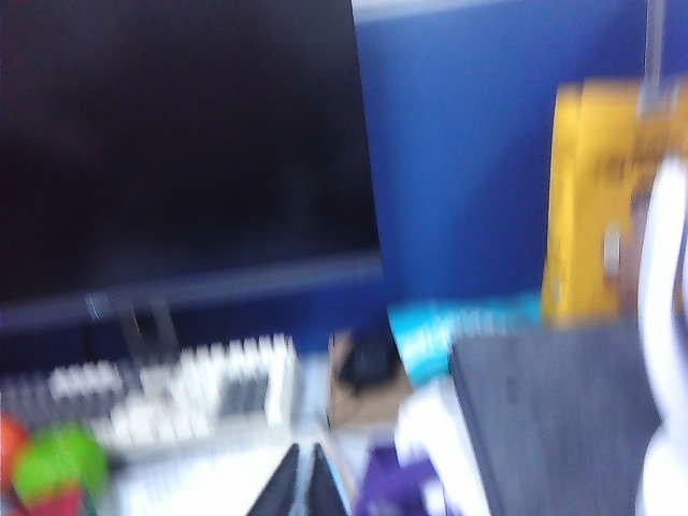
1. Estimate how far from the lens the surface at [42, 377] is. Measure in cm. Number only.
67.1
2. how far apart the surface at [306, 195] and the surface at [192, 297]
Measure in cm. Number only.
16.9
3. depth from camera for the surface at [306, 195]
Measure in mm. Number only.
494
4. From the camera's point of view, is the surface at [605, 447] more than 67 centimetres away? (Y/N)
N
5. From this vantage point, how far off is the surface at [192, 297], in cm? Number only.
52.9
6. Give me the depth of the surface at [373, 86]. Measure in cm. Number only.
58.1
